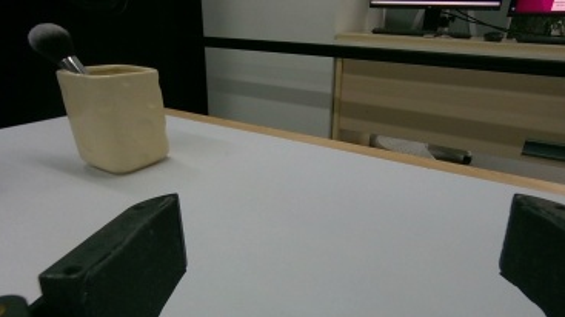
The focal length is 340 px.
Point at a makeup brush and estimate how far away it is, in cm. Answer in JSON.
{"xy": [50, 40], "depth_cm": 33.7}
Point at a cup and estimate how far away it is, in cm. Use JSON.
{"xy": [111, 96], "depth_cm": 34.2}
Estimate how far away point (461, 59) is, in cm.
100.2
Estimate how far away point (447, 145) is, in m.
1.430
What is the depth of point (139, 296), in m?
0.070
